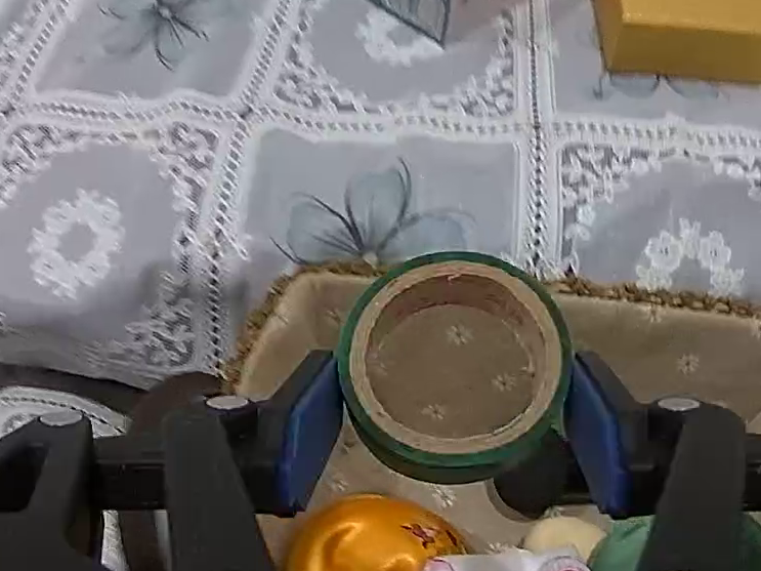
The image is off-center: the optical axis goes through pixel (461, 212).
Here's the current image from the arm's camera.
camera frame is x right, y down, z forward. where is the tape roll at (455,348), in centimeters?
(-0.1, 3.2, 15.5)
